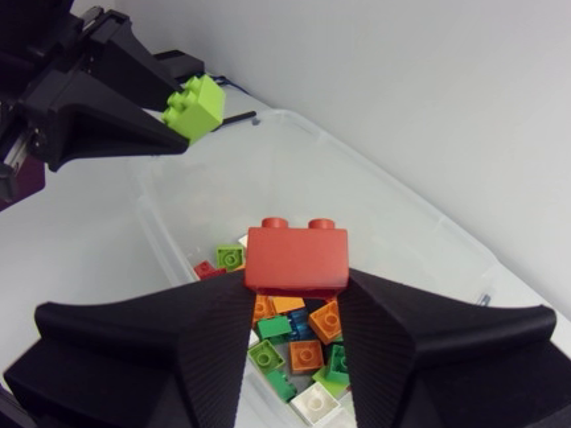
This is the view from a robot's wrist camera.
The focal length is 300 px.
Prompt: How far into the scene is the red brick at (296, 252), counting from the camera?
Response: 3.6 in.

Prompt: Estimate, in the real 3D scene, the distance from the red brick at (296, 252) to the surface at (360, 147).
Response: 20.8 in.

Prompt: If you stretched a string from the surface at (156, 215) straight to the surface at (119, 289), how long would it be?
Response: 8.5 in.

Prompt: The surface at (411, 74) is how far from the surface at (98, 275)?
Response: 22.0 in.

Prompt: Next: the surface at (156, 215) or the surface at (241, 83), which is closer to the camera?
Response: The surface at (156, 215).

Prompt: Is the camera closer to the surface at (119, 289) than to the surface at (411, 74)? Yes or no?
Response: Yes.

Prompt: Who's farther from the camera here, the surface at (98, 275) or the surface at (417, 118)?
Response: The surface at (417, 118).

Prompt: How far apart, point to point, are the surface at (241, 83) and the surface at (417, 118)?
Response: 21.1 in.

